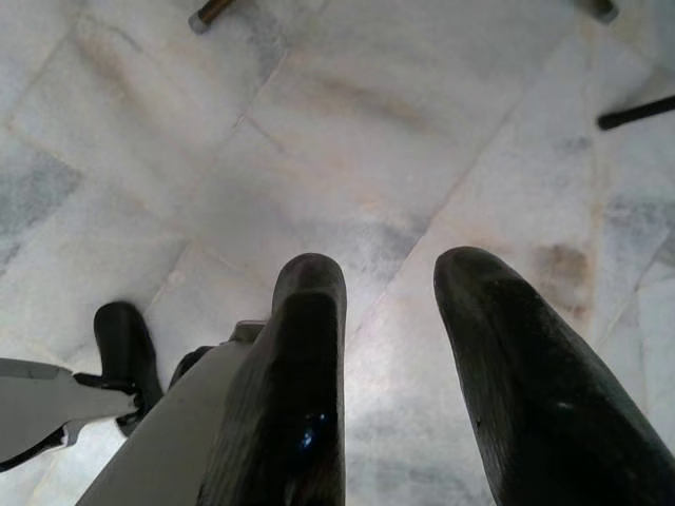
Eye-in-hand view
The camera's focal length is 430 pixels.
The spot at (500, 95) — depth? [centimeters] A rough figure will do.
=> Approximately 64 centimeters
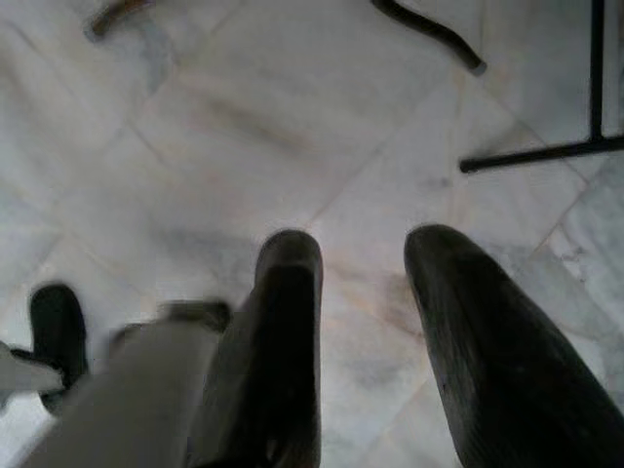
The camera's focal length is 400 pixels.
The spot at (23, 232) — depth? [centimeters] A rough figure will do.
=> Approximately 59 centimeters
